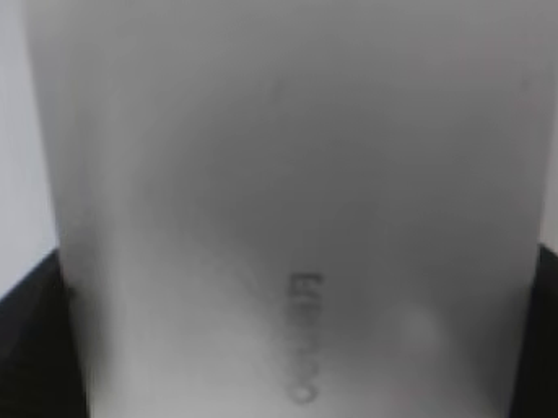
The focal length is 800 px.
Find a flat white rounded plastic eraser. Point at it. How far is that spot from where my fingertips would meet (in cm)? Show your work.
Where the fingertips would meet: at (298, 295), depth ≈ 12.1 cm
Flat white rounded plastic eraser: at (300, 109), depth ≈ 9.3 cm
Forward = object depth − fingertip depth = 9.3 − 12.1 = -2.8 cm
Right of the fingertips ≈ 0.0 cm
Down from the fingertips ≈ -2.8 cm
Straight-line distance = √(forward² + right² + down²) = √((-2.8)² + 0.0² + (-2.8)²) = 4.0 cm
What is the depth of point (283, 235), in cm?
9.9
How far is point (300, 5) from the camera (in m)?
0.088
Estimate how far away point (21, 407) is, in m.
0.086
